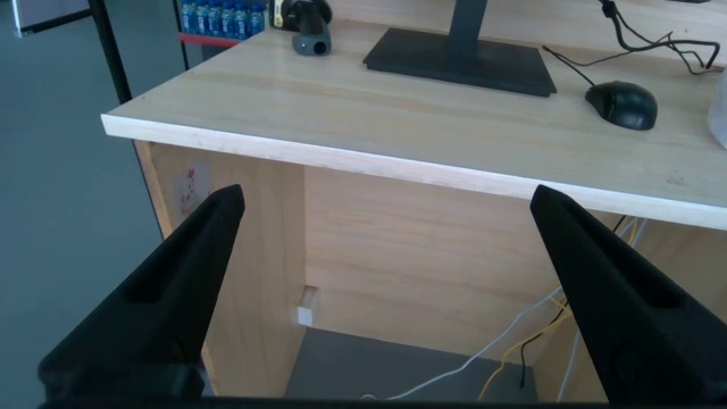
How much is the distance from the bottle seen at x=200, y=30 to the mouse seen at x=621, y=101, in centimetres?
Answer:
I get 152.4 centimetres.
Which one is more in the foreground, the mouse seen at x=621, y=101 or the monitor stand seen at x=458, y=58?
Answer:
I'd say the mouse.
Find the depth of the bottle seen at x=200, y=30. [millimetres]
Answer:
Maybe 1445 millimetres.
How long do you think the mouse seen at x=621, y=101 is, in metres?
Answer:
Approximately 0.070 metres.
